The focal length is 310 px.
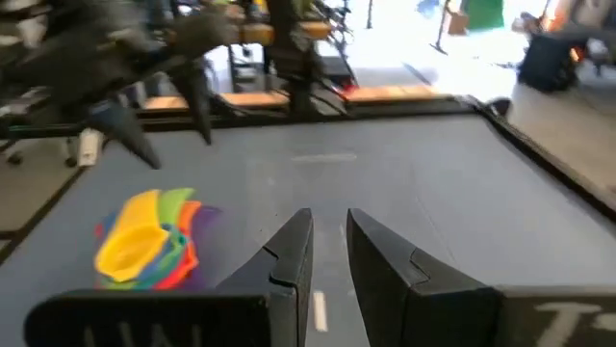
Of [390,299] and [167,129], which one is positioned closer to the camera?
[390,299]

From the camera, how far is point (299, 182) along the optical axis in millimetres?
447

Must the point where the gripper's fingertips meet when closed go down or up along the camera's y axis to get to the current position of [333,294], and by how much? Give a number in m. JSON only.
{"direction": "down", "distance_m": 0.096}

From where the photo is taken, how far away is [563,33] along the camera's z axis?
2894 millimetres

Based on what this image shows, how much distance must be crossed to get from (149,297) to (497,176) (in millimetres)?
514

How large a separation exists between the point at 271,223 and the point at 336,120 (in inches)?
11.74

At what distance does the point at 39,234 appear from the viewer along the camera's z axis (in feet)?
1.209

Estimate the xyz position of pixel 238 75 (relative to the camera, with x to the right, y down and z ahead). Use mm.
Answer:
(-585, -854, 2715)

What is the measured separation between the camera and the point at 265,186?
1.449 ft

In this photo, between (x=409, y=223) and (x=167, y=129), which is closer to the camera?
(x=409, y=223)

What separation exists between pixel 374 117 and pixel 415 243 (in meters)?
0.323

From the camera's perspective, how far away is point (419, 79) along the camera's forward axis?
3071 mm

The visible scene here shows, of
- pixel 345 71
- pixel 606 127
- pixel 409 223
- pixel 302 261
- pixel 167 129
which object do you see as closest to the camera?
pixel 302 261

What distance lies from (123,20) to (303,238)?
22.9 centimetres

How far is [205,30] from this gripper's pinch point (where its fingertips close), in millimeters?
195

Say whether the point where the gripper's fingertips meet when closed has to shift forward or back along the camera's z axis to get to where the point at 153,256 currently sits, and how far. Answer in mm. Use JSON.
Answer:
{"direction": "forward", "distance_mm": 144}

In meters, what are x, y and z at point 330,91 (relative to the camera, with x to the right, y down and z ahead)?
(0.049, -0.166, 0.625)

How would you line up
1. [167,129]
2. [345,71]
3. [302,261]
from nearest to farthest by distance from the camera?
[302,261] < [167,129] < [345,71]

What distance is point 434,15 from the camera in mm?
4162

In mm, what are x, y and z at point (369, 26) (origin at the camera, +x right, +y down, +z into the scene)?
(875, -2042, 4322)

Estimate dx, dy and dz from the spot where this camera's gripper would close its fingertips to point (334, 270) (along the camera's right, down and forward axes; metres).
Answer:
(0.019, 0.080, 0.212)

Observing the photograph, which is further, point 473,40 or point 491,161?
point 473,40

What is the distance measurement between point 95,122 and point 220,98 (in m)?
0.333

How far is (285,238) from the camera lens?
0.264 ft

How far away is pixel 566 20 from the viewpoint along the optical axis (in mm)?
3255

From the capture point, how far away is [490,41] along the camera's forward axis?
4.083 metres
